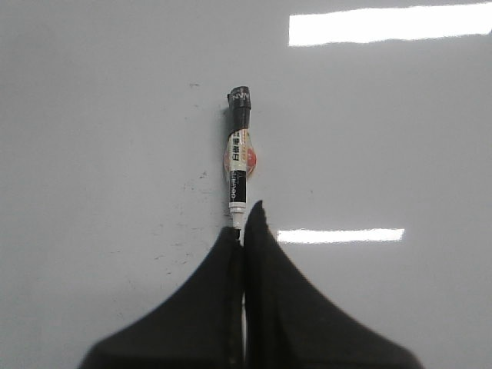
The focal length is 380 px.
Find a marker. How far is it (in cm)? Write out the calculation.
Location: (240, 157)
Edge pixels: (240, 87), (240, 231)
Apparent size = 231 − 87 = 144 px
True size ≈ 12.9 cm
Depth = focal length × true size / apparent size = 380 × 12.9 / 144 = 34.0 cm
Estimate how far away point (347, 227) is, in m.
0.34
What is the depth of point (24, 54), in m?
0.38
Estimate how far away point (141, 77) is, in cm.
37.2
